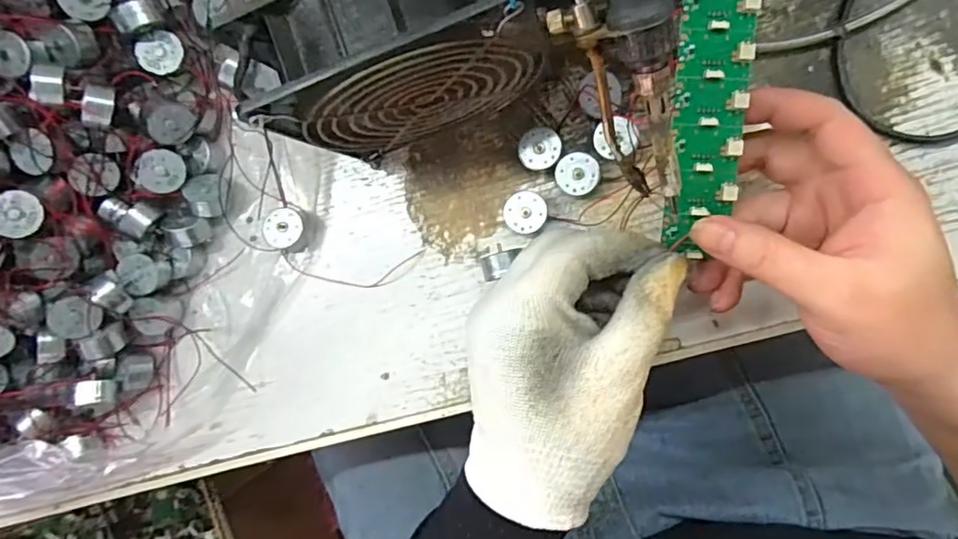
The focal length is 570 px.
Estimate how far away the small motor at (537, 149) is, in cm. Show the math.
Opposite edges: (517, 149), (562, 149)
Physical size ≈ 2.4 cm
Size in the image = 562 − 517 = 45 px
Depth = focal length × physical size ÷ size in the image = 570 × 2.4 ÷ 45 = 30.4 cm
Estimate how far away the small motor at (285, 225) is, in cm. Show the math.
Opposite edges: (282, 206), (282, 250)
Physical size ≈ 2.5 cm
Size in the image = 250 − 206 = 44 px
Depth = focal length × physical size ÷ size in the image = 570 × 2.5 ÷ 44 = 32.4 cm
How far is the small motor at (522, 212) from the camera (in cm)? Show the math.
Opposite edges: (502, 212), (548, 212)
Physical size ≈ 2.5 cm
Size in the image = 548 − 502 = 46 px
Depth = focal length × physical size ÷ size in the image = 570 × 2.5 ÷ 46 = 31.0 cm
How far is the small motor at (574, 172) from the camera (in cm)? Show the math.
Opposite edges: (553, 174), (600, 174)
Physical size ≈ 2.5 cm
Size in the image = 600 − 553 = 47 px
Depth = focal length × physical size ÷ size in the image = 570 × 2.5 ÷ 47 = 30.3 cm
